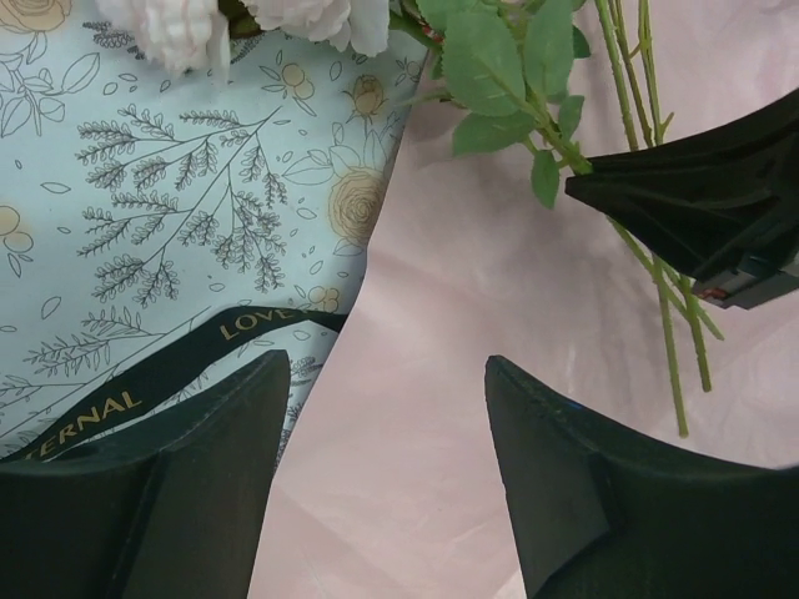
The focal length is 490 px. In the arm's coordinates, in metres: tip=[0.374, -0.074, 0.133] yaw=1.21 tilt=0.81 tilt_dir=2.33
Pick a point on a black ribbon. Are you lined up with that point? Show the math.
Black ribbon: at (147, 383)
Going straight down, the gripper lands at: (298, 306)
Offset right in the image ~ -0.071 m
Offset up in the image ~ -0.032 m
Image right, in the arm's axes = (cos(yaw), sin(yaw)) = (cos(1.21), sin(1.21)) = (0.353, 0.936)
Image up, in the arm's axes = (-sin(yaw), cos(yaw)) = (-0.936, 0.353)
Move = offset right * image right + offset up * image up = -0.071 * (0.353, 0.936) + (-0.032) * (-0.936, 0.353) = (0.005, -0.078) m
New position = tip + move = (0.374, -0.074) + (0.005, -0.078) = (0.379, -0.152) m
Length of the move = sqrt(0.005**2 + (-0.078)**2) = 0.078 m
Lined up (within 0.02 m)? 0.078 >= 0.02, so no
